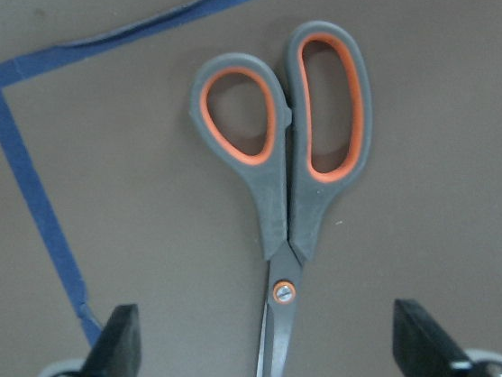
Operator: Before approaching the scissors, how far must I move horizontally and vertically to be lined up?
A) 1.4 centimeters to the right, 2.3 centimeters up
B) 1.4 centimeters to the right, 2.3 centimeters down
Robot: A
